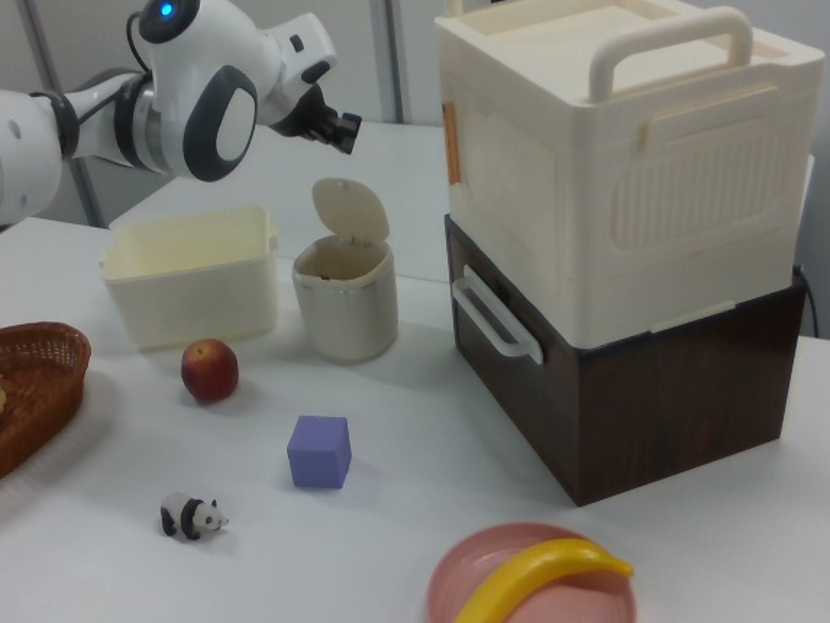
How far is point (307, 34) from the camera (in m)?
0.931
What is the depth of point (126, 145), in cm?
87.5
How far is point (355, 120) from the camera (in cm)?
102.8
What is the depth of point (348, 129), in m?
1.030
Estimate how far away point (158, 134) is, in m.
0.845
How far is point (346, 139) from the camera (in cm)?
105.7
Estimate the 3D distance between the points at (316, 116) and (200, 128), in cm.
20.1
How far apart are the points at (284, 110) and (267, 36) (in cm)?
7.9
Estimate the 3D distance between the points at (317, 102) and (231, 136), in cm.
17.3
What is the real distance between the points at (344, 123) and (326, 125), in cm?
2.1
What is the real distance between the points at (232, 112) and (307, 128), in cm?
17.2
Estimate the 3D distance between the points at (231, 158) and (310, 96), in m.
0.162
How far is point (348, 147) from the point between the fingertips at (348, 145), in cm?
2.1
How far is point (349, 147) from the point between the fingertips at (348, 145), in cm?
2.2
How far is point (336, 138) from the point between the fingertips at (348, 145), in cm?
5.5
